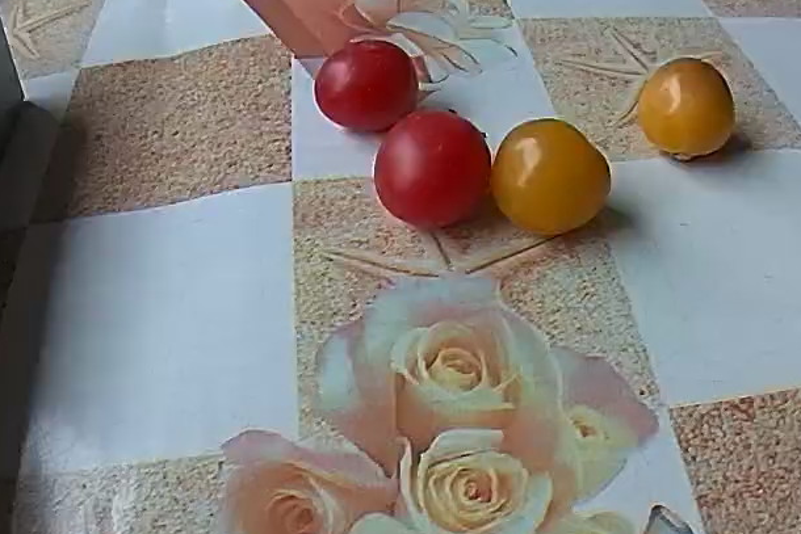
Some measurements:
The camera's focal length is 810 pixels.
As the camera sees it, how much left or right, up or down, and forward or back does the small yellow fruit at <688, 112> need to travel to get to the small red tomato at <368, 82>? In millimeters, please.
70mm to the left, 7mm up and 9mm forward
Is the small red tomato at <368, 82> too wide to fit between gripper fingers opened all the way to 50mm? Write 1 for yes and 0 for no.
0
